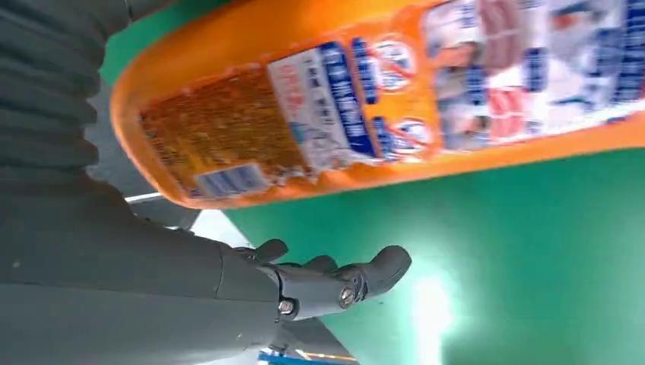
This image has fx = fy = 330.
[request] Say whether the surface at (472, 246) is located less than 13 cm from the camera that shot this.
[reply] no
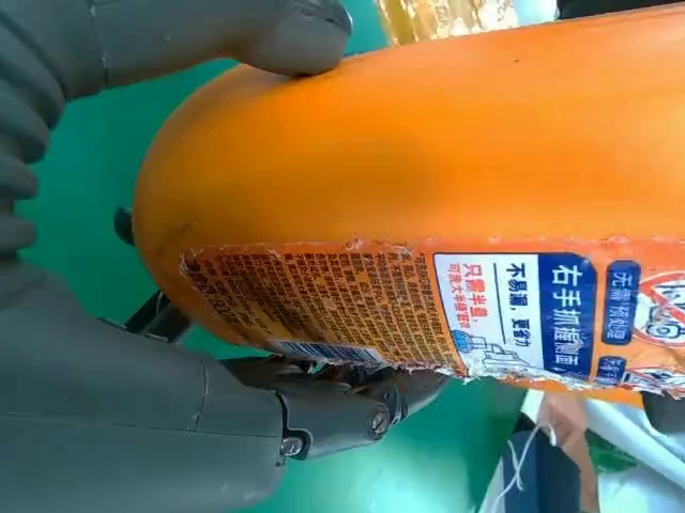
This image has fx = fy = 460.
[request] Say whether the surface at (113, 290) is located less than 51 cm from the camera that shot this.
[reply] yes
